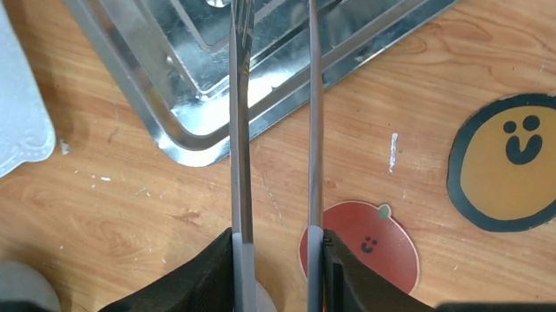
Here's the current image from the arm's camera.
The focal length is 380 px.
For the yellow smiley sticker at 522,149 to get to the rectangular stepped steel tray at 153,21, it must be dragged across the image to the left.
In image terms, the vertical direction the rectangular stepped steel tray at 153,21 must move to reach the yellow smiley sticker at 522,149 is down.
